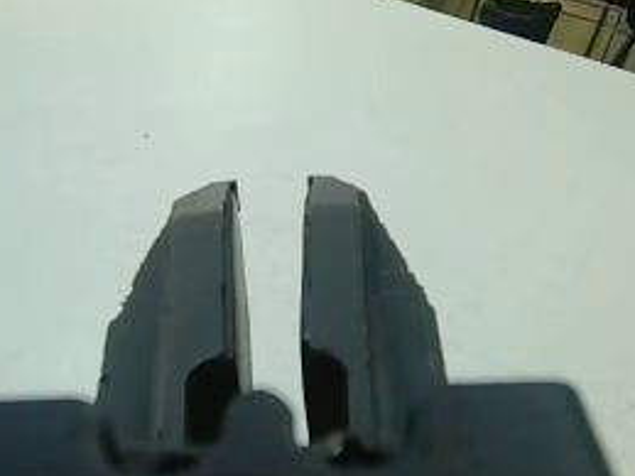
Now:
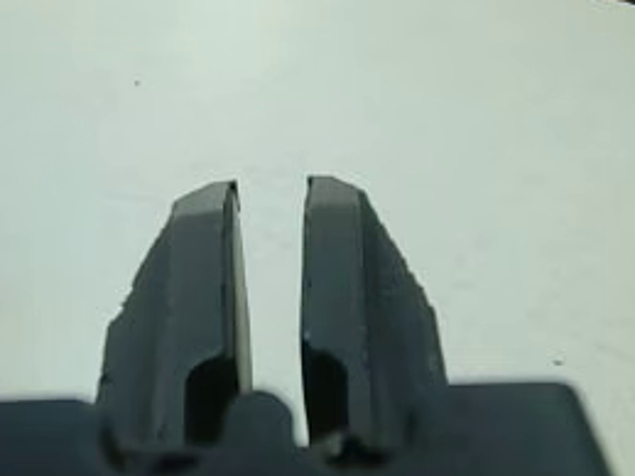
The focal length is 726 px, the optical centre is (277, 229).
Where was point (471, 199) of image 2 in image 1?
[461, 259]
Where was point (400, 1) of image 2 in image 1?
[397, 58]
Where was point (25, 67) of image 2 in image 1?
[39, 117]
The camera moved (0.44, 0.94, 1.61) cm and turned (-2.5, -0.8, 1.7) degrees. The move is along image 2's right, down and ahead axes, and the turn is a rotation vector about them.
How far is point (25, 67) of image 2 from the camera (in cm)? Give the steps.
Same point in image 1: (39, 117)
Lens distortion: small
Without the rotation = (39, 117) rotated by (2.5, 0.8, -1.7) degrees = (45, 92)
Parallax in y = 92 - 67 = 25 px
Pixels from centre = 92 - 229 = -137 px
Depth = (focal length * move down - pixels from centre * move ahead) / parallax = (726 * 0.94 - (-137) * 1.61) / 25 = (682.44 - (-220.57)) / 25 = 903.01 / 25 = 36.1 cm
